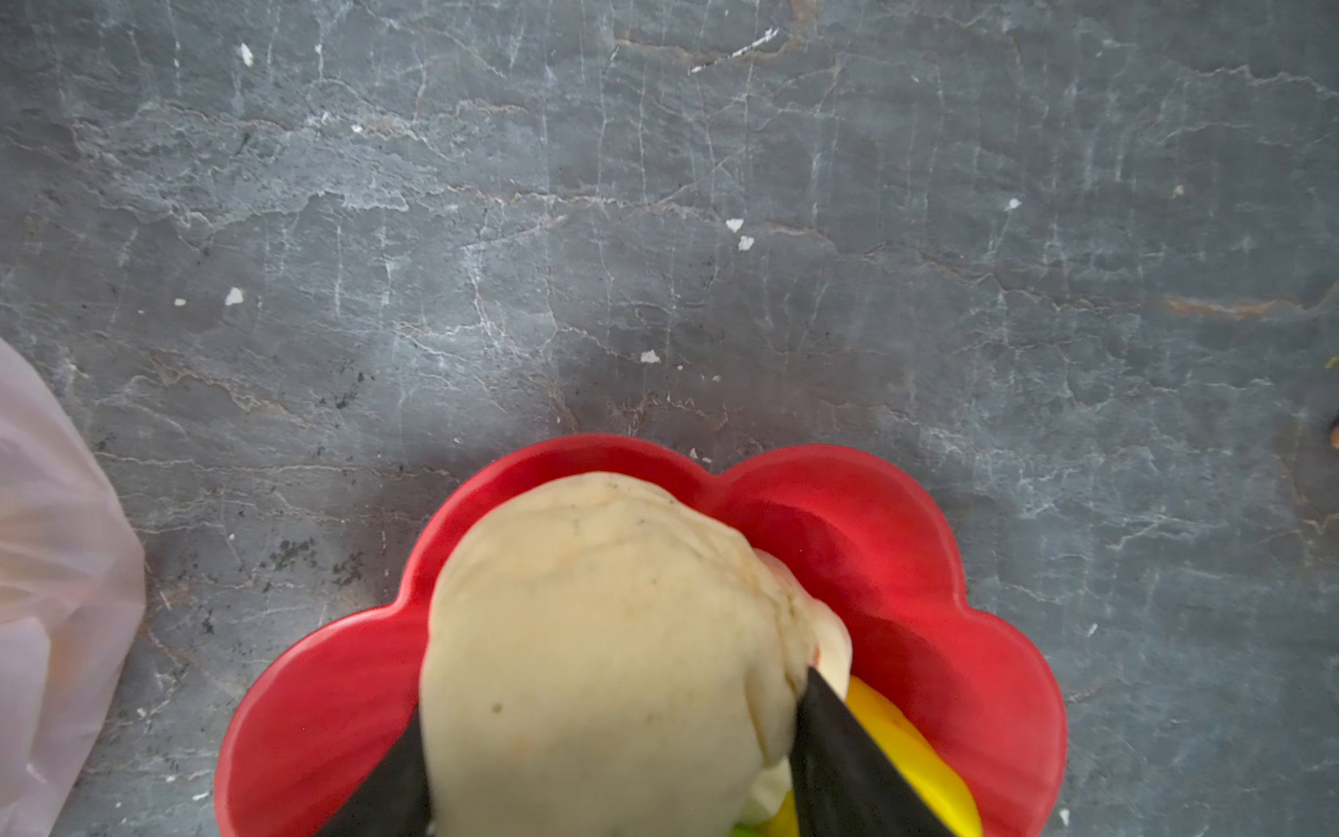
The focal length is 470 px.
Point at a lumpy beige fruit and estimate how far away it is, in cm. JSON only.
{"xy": [621, 640], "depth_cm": 7.1}
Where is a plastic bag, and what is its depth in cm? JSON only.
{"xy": [91, 623], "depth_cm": 15.7}
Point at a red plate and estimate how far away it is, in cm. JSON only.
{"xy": [820, 503], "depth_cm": 14.6}
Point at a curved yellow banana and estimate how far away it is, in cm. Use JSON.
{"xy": [946, 782], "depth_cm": 13.5}
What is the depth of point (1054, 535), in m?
0.200
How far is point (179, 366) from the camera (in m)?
0.152
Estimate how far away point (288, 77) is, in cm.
14.6
